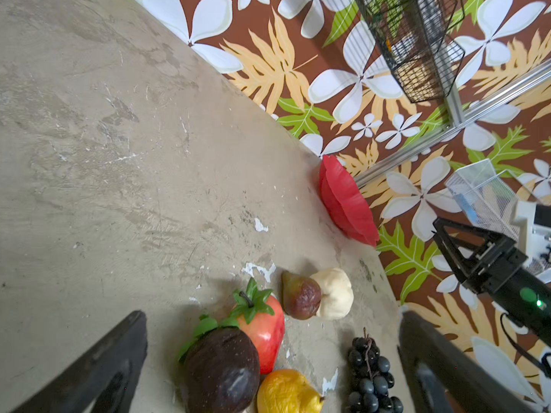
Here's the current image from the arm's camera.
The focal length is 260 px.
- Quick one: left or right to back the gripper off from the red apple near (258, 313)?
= right
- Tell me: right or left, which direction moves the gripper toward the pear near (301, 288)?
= right
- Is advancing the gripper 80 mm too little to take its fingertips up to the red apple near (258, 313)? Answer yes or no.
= yes
